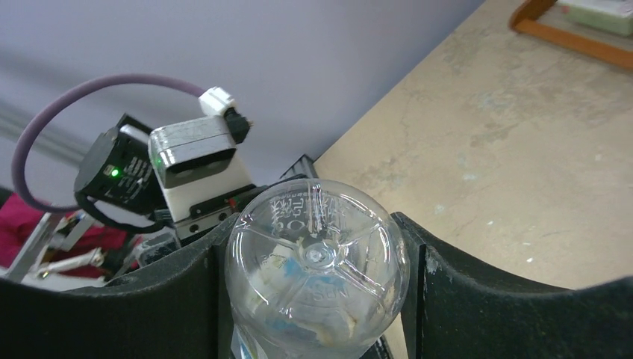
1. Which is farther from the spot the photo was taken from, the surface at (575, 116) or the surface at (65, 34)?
surface at (65, 34)
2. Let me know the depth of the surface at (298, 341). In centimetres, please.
10.0
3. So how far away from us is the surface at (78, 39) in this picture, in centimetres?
57.2
